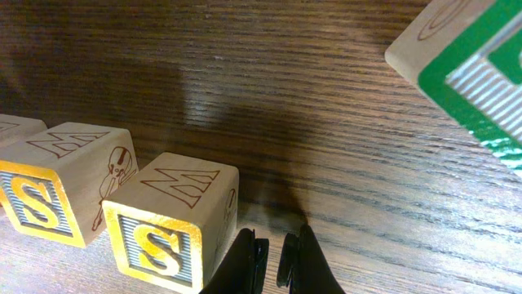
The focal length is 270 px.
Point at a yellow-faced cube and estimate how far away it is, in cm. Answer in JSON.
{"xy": [171, 211], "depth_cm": 7.0}
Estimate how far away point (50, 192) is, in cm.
7.8
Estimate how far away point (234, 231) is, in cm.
10.0
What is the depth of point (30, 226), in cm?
8.8
